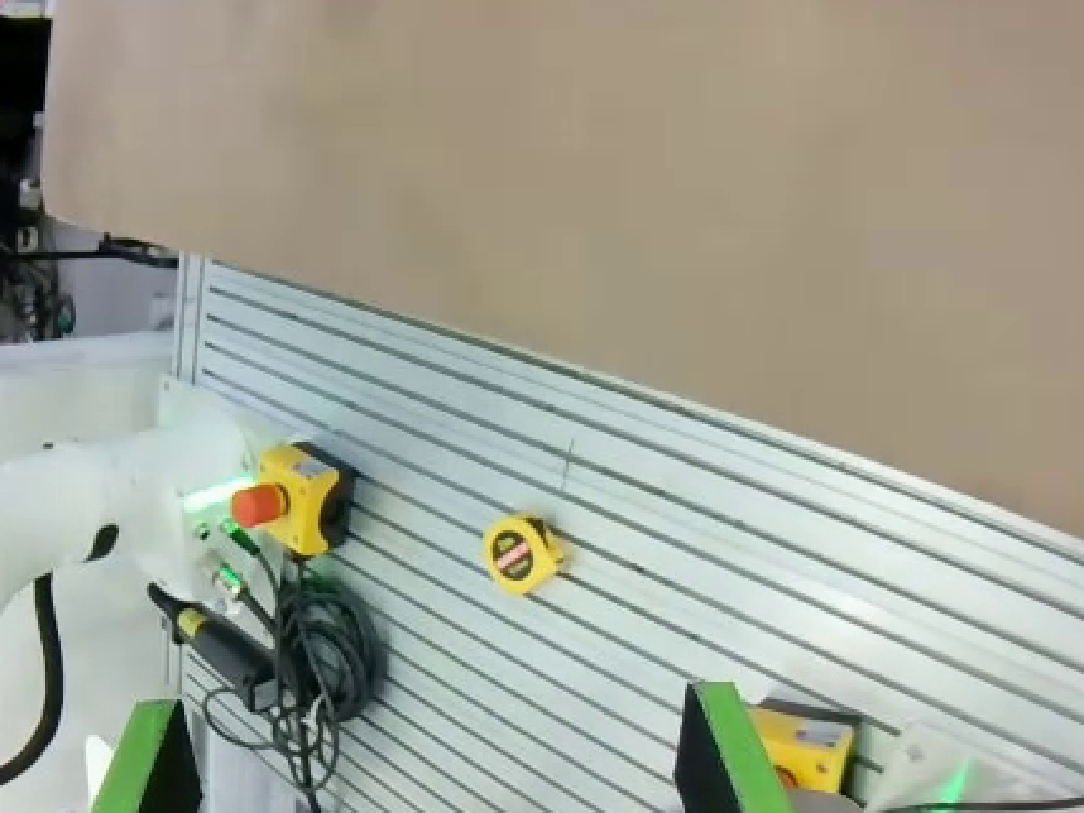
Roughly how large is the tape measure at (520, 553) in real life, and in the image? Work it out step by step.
Real size ~ 5.9 cm
Edge pixels: (499, 520), (542, 585)
Size in pixels = sqrt((542 - 499)**2 + (585 - 520)**2) = 78 px
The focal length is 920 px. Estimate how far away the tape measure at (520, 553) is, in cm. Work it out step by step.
Depth = focal length * real size / size in pixels = 920 * 5.9 / 78 = 69.6 cm
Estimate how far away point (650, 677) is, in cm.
64.8
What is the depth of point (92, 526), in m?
0.80
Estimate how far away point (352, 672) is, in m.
0.84
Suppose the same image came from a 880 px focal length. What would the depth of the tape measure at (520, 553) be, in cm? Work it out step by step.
Depth = focal length * real size / size in pixels = 880 * 5.9 / 78 = 66.6 cm
